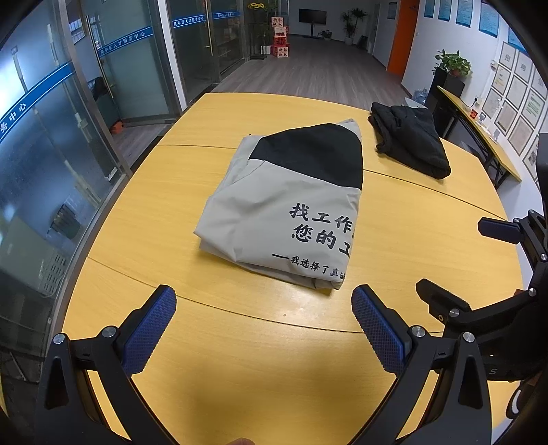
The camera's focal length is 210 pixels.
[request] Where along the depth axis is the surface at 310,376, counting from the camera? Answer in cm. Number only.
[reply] 25.7
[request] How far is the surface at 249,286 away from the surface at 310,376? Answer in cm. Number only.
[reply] 18.0
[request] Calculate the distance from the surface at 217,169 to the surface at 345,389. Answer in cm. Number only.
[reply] 51.9
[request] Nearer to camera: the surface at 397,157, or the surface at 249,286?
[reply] surface at 249,286
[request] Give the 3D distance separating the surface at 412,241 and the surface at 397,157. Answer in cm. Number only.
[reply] 27.5
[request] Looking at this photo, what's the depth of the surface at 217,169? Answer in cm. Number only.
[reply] 48.2
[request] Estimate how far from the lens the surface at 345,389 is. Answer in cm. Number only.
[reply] 24.0
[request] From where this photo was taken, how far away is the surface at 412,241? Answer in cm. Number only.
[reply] 37.5
